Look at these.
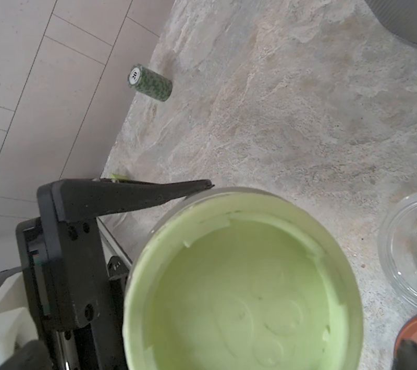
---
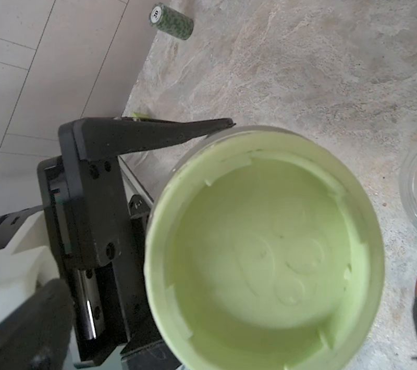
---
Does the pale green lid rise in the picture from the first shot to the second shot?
yes
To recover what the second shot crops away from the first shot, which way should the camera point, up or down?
up
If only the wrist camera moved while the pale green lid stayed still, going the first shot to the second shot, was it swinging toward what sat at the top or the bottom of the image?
the bottom
